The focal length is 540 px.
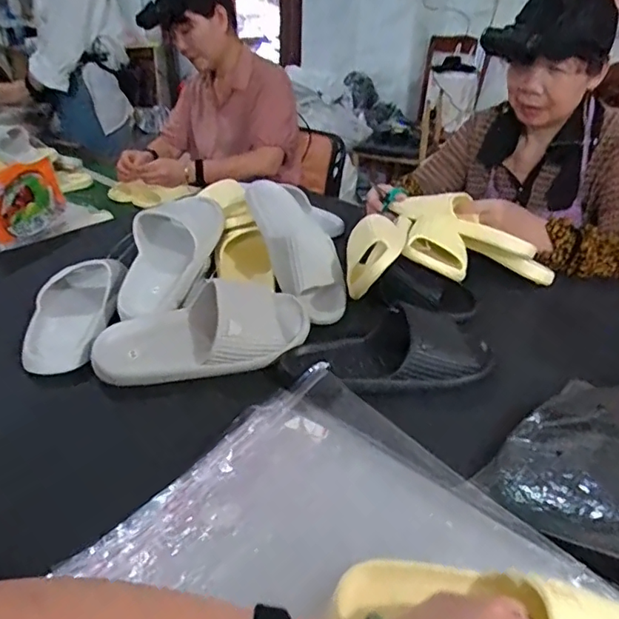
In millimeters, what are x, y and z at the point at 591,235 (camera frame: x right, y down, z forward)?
(485, -128, 920)

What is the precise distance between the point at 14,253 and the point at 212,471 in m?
0.720

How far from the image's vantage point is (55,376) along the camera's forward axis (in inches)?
25.95

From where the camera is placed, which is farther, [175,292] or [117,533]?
[175,292]

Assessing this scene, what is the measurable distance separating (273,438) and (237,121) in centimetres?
122.0

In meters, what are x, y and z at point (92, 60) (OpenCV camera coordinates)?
(-0.725, -0.834, 1.795)

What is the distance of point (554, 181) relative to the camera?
109.1cm

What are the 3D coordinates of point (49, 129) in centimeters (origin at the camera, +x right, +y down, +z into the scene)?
(-106.2, -73.6, 218.8)

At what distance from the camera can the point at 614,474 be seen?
1.528 feet

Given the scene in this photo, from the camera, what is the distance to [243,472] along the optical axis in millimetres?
492

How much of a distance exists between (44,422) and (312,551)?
407 mm

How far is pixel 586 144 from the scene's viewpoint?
103.4 cm

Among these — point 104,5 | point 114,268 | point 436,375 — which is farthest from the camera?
point 104,5

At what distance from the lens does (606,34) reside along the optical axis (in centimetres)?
95.2

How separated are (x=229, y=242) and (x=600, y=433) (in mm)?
564

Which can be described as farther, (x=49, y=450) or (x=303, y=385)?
(x=49, y=450)

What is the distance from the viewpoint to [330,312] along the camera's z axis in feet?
2.593

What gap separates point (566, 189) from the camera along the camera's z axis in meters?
1.083

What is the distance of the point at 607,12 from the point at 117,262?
943mm

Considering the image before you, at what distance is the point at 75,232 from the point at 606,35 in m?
1.043

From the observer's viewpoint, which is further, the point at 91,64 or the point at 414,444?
the point at 91,64

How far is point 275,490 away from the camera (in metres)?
0.476

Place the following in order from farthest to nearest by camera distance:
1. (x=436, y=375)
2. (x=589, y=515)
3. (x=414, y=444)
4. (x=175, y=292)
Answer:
1. (x=175, y=292)
2. (x=436, y=375)
3. (x=414, y=444)
4. (x=589, y=515)
